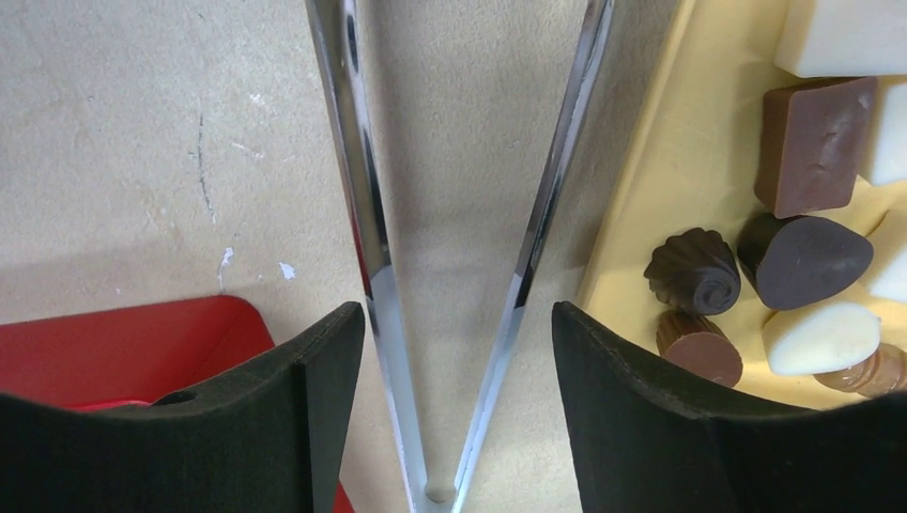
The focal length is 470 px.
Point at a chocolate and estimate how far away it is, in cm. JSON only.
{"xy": [817, 111], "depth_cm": 12.0}
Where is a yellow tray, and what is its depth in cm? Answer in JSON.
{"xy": [685, 186], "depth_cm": 14.6}
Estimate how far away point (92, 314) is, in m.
0.177
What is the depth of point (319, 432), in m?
0.101
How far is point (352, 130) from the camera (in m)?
0.135
